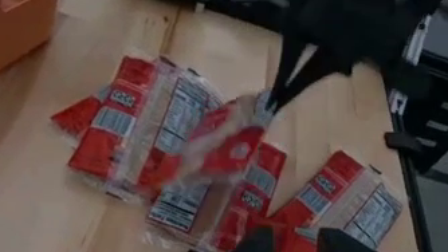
(1) Horizontally speaking, would a leftward step take the gripper away from the barcode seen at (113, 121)?
Solution: no
(2) Would the gripper's fingertips be short of the barcode after a 70 cm push forward?
Solution: no
